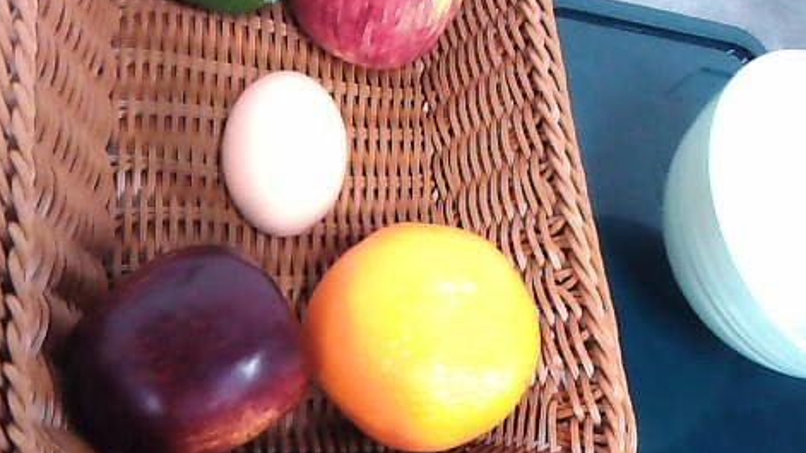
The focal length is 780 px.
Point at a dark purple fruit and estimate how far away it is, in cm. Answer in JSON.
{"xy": [190, 358], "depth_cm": 20.8}
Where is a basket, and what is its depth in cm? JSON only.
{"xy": [115, 81], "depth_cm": 29.1}
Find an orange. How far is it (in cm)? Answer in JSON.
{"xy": [423, 318], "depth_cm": 23.8}
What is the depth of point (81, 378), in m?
0.216
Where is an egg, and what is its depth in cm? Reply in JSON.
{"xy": [286, 149], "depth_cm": 26.6}
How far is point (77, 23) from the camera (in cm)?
26.6
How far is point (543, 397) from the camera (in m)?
0.276
